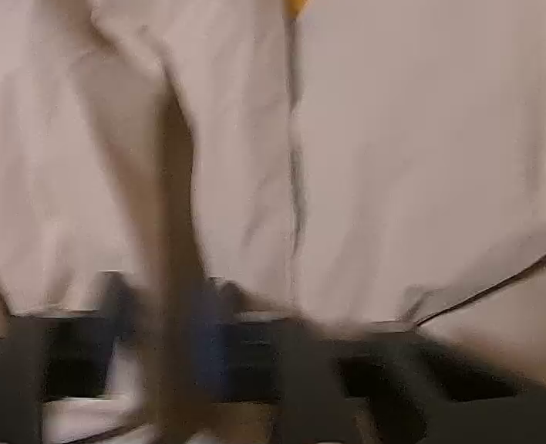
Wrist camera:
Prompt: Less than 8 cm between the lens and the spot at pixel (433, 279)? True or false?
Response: False

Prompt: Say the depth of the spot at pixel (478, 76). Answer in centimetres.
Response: About 17.2 cm from the camera.

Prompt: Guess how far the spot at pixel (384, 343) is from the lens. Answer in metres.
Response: Close to 0.094 m.

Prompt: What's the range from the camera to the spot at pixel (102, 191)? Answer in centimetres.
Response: The spot at pixel (102, 191) sits about 16.8 cm away.

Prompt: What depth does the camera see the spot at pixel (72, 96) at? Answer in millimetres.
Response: The depth is 180 mm.

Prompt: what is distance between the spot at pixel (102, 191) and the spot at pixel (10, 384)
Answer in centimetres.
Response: Roughly 10.3 cm.

